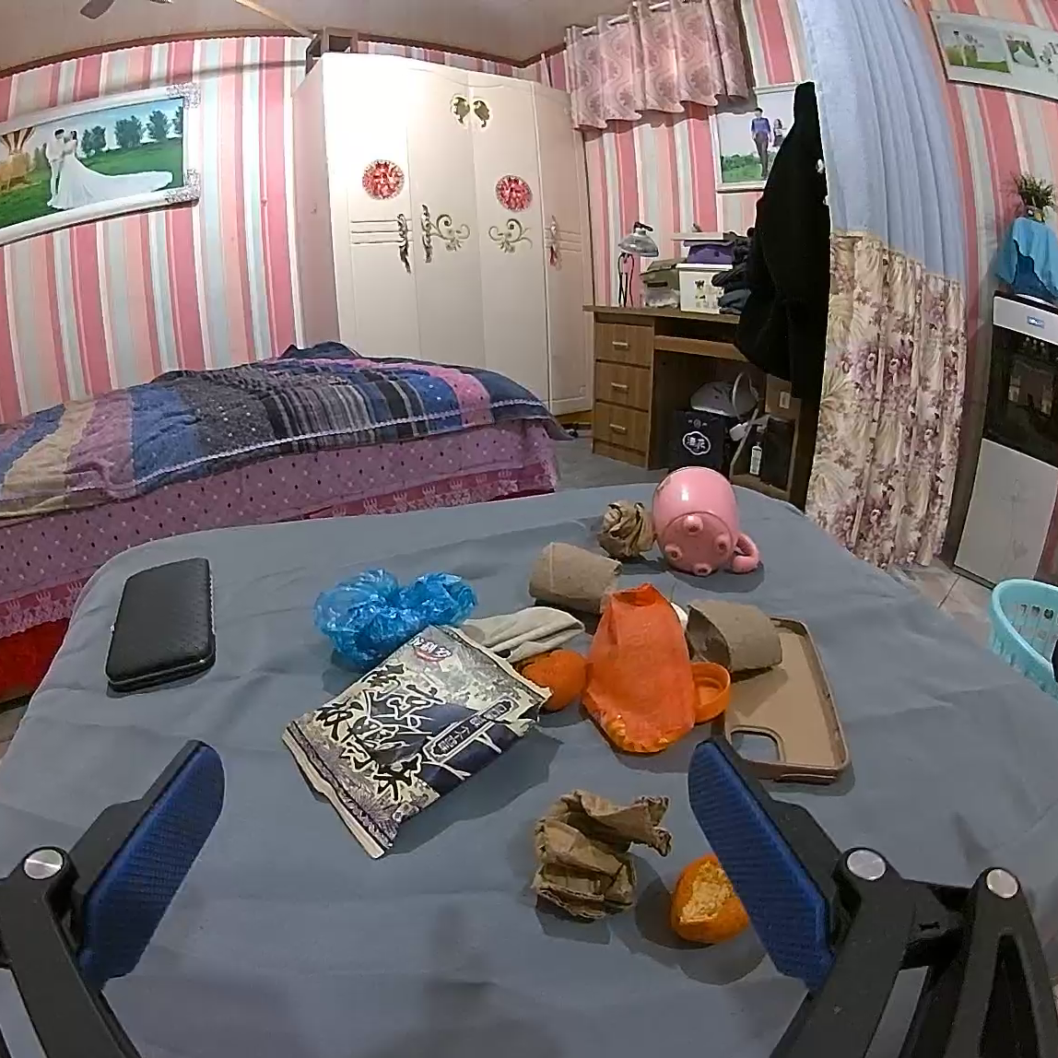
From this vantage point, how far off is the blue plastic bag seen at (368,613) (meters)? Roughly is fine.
About 0.34 m from the camera.

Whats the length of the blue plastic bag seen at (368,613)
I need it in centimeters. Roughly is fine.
I'd guess 9 cm.

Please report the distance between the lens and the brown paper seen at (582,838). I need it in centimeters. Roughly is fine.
Roughly 20 cm.

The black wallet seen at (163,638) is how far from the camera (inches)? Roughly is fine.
I'd say 14 in.

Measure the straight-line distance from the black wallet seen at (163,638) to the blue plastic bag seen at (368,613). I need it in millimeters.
The distance is about 154 mm.

